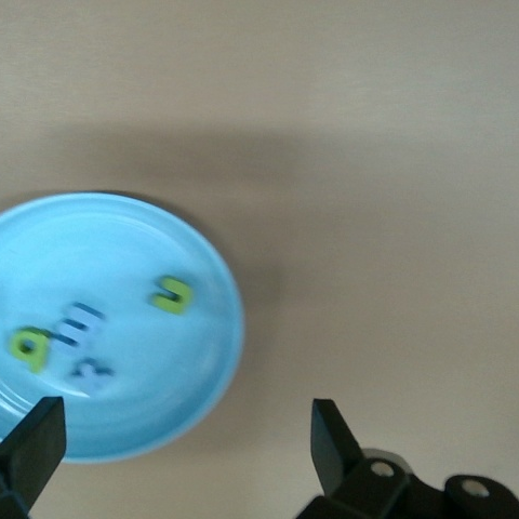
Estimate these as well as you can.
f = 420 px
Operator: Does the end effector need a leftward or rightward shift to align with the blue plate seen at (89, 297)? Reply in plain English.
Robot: Measured against the claw, the blue plate lies left.
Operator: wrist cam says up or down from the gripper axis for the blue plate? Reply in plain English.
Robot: To be aimed dead at the blue plate, I should move in my camera view up.
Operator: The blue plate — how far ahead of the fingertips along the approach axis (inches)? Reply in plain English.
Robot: Projected onto the approach axis, the distance from the fingertips to the blue plate comes to 5.2 inches.
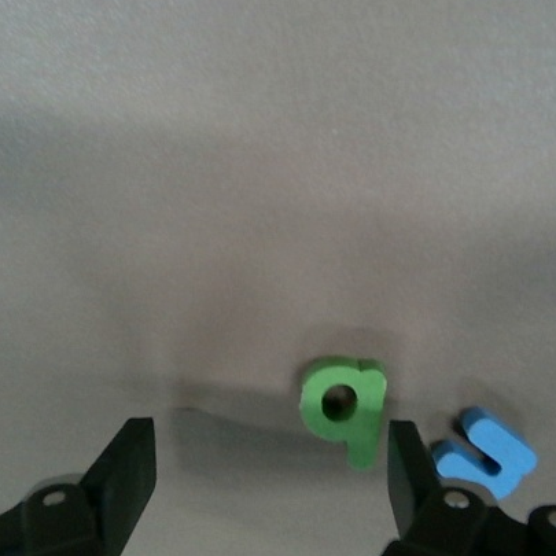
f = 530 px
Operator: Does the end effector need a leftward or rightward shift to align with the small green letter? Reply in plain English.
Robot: Measured against the claw, the small green letter lies right.
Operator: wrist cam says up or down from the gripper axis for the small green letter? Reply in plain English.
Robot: To be aimed dead at the small green letter, I should move in my camera view up.
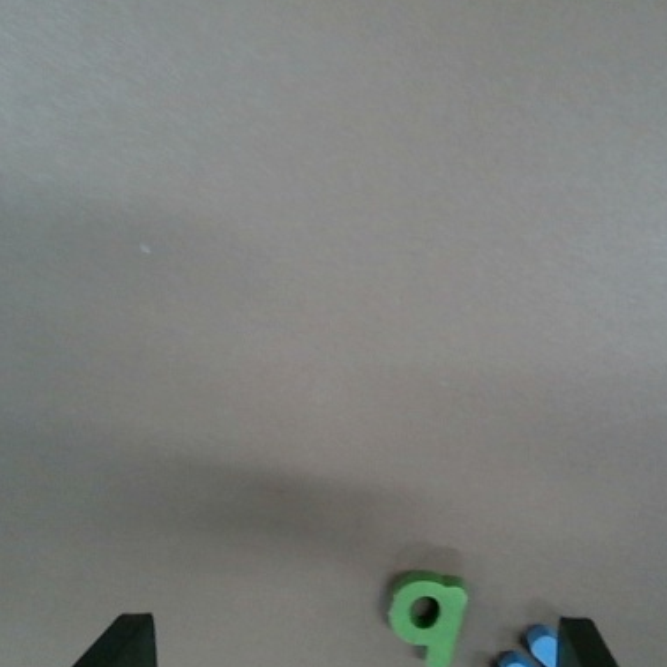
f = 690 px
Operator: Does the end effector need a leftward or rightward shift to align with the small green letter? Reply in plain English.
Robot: Measured against the claw, the small green letter lies right.
